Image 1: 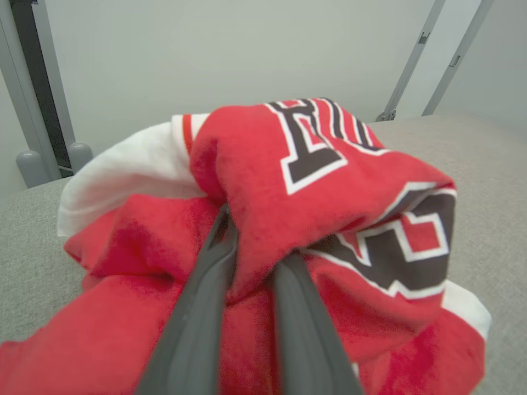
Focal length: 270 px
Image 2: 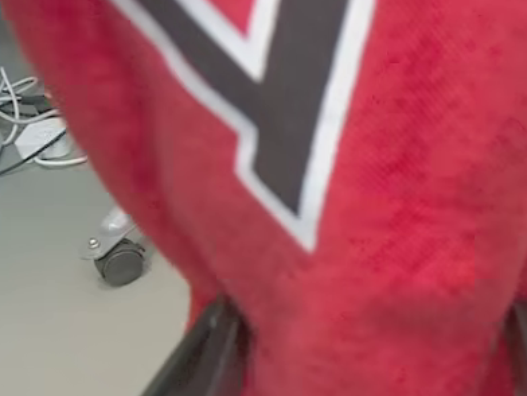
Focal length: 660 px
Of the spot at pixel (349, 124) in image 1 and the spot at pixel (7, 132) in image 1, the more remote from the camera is the spot at pixel (7, 132) in image 1.
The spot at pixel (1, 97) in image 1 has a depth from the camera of 37.3 centimetres.
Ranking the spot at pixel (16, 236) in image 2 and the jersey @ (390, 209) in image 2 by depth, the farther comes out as the spot at pixel (16, 236) in image 2.
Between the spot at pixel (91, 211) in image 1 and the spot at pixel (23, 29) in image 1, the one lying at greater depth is the spot at pixel (23, 29) in image 1.
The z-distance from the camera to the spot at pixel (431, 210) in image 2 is 8.3 centimetres.
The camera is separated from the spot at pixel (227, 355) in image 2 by 9.3 centimetres.
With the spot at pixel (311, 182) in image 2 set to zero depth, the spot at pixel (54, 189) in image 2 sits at 108.6 centimetres.
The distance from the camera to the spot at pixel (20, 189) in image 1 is 46.3 centimetres.
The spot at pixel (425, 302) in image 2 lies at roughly 8.4 centimetres from the camera.
